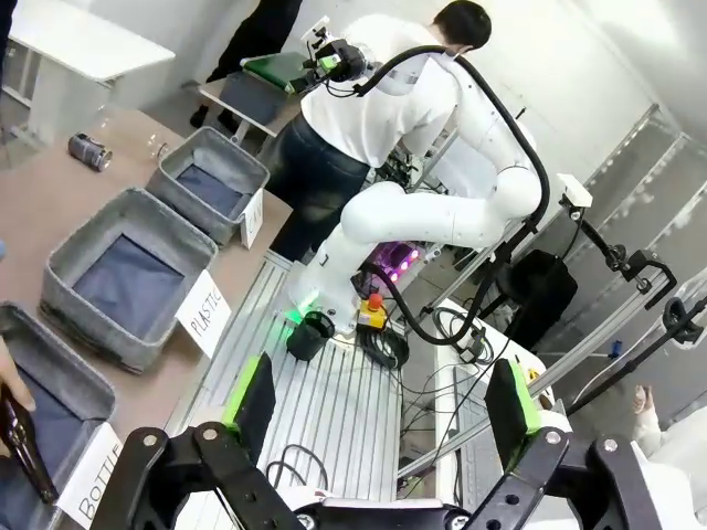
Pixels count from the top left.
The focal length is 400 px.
Which one is closer up, the surface at x=22, y=167 or the surface at x=190, y=65? -> the surface at x=22, y=167
Seen from the camera, which is farther off, the surface at x=97, y=35 or the surface at x=517, y=219? -> the surface at x=97, y=35
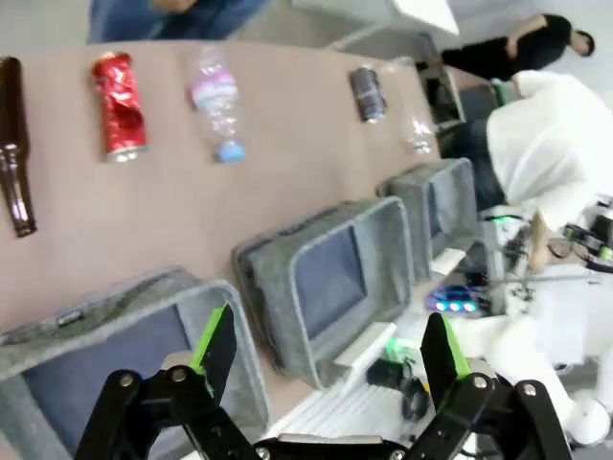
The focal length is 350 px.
Which one is closer up, the surface at x=65, y=56 or the surface at x=274, y=166? -> the surface at x=65, y=56
Seen from the camera, which is farther off, the surface at x=227, y=234 or the surface at x=31, y=241? -> the surface at x=227, y=234
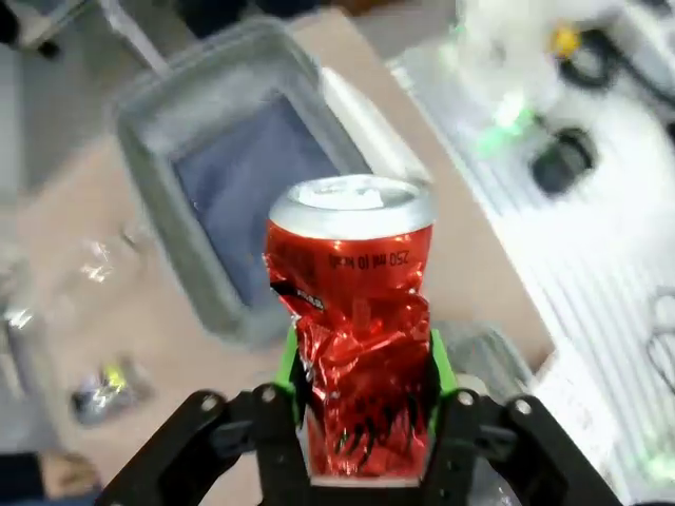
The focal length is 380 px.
Which one is closer up, the surface at x=197, y=371 or the surface at x=608, y=366? -> the surface at x=197, y=371
Seen from the camera, which is farther off, the surface at x=510, y=458 or the surface at x=157, y=198? -> the surface at x=157, y=198
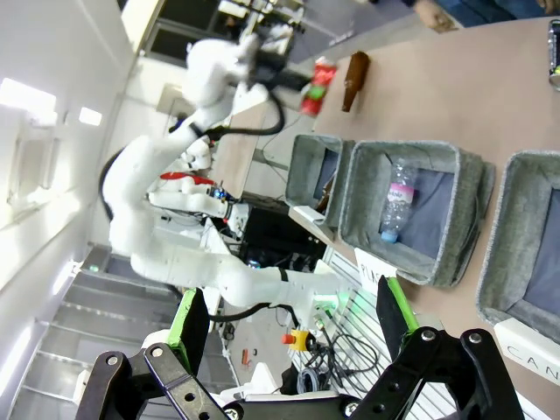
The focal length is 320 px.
Which one is closer up, the surface at x=530, y=225 or the surface at x=377, y=135? -> the surface at x=530, y=225
Seen from the camera, which is farther off, the surface at x=57, y=36 or the surface at x=402, y=182? -> the surface at x=57, y=36
